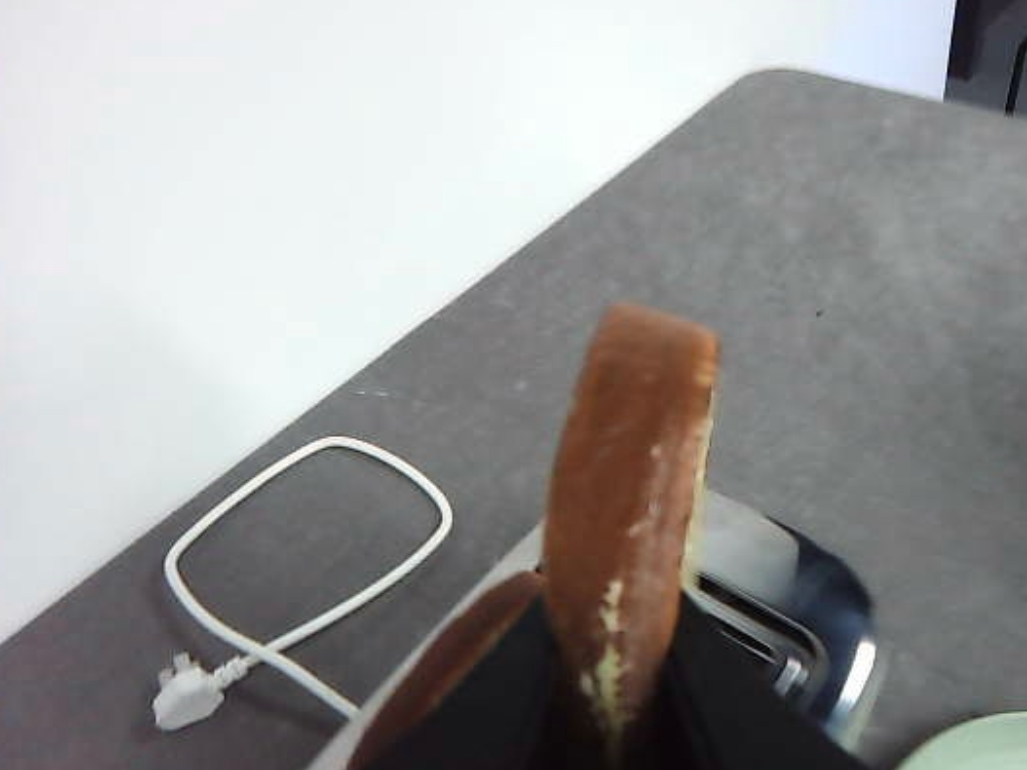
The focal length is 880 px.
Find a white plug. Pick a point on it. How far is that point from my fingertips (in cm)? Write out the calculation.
Where the fingertips would meet: pixel (619, 597), depth ≈ 12.3 cm
White plug: pixel (190, 696), depth ≈ 53.1 cm
Forward = object depth − fingertip depth = 53.1 − 12.3 = 40.8 cm
Right of the fingertips ≈ -25.3 cm
Down from the fingertips ≈ 15.7 cm
Straight-line distance = √(forward² + right² + down²) = √(40.8² + (-25.3)² + 15.7²) = 50.5 cm
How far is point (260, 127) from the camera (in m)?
0.603
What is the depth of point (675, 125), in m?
1.004
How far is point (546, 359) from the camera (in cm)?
74.8
